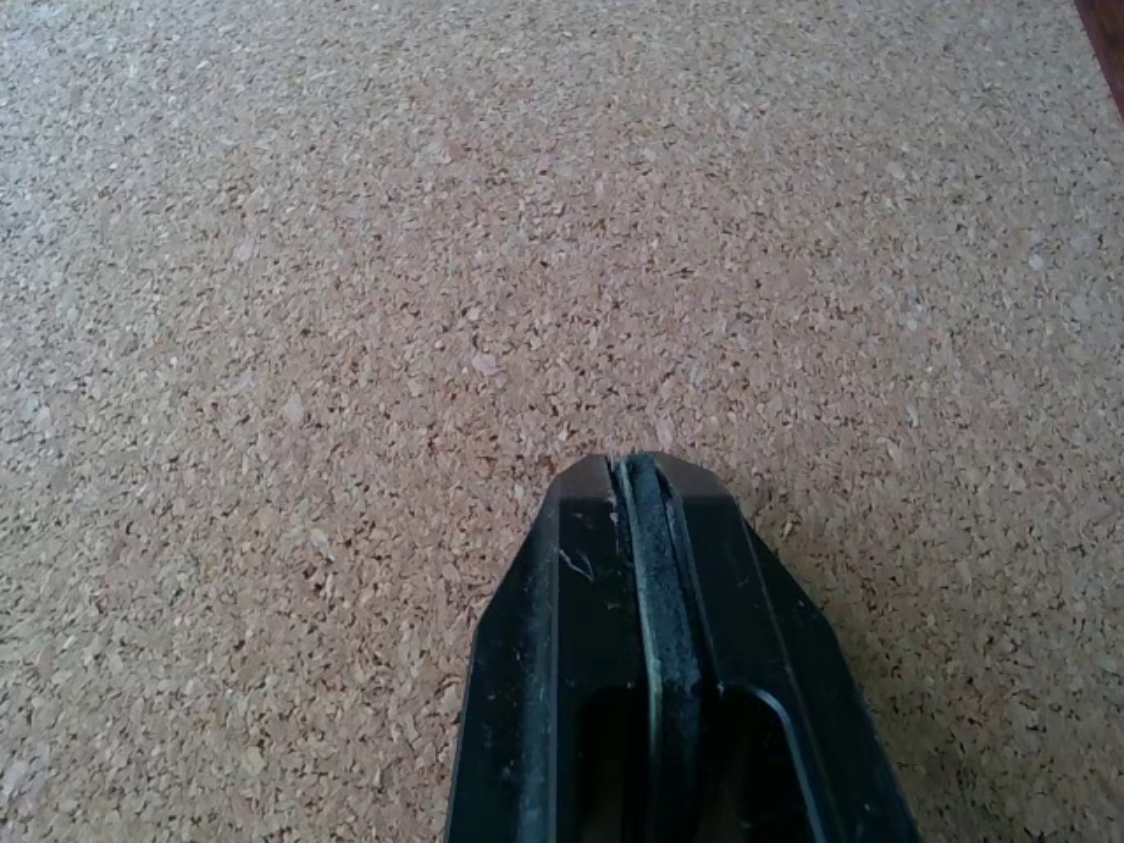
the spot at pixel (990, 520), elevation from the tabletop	0 centimetres
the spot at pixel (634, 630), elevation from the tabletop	4 centimetres
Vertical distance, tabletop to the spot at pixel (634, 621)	4 centimetres
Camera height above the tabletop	10 centimetres
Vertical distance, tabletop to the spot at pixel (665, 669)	4 centimetres
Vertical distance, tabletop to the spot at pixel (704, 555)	3 centimetres
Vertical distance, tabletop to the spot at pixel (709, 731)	4 centimetres
